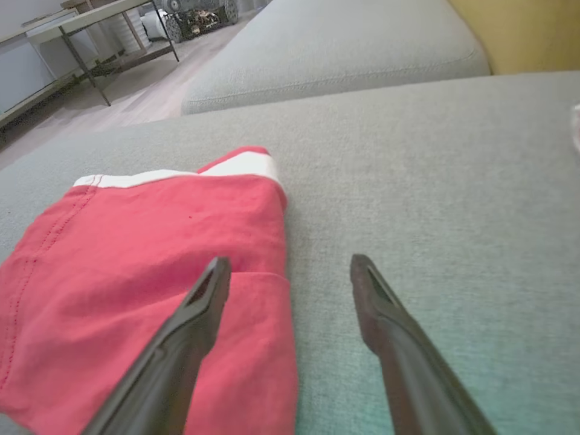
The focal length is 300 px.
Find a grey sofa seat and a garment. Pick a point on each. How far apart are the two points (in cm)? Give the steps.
Grey sofa seat: at (324, 47), depth ≈ 51.3 cm
Garment: at (98, 273), depth ≈ 13.6 cm
Difference across the image ≈ 38.5 cm
Depth difference = 51.3 - 13.6 = 37.7 cm
Distance = √(difference across the image² + depth difference²) = √(38.5² + 37.7²) = 53.9 cm
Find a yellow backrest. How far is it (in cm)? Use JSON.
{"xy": [541, 35], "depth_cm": 36.4}
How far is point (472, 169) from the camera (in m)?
0.189
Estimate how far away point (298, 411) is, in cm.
12.6
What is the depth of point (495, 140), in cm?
20.4
